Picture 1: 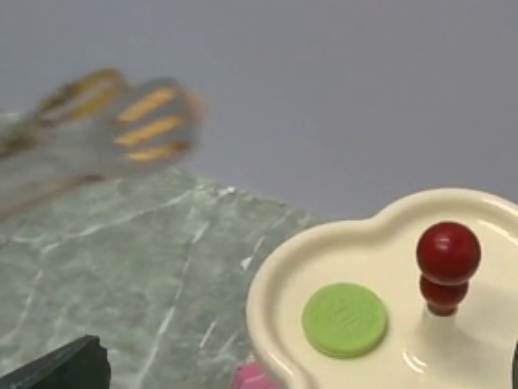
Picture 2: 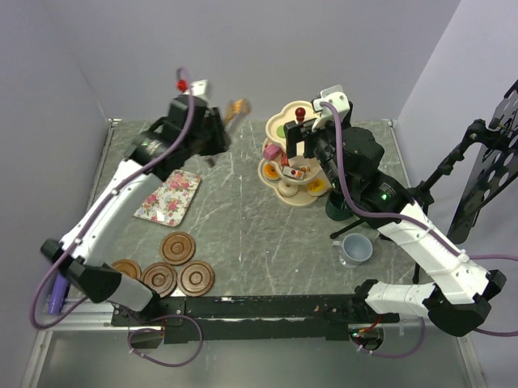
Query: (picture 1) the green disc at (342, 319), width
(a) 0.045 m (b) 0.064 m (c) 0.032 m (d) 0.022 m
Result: a
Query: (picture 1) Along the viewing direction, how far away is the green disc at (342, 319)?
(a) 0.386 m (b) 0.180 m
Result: a
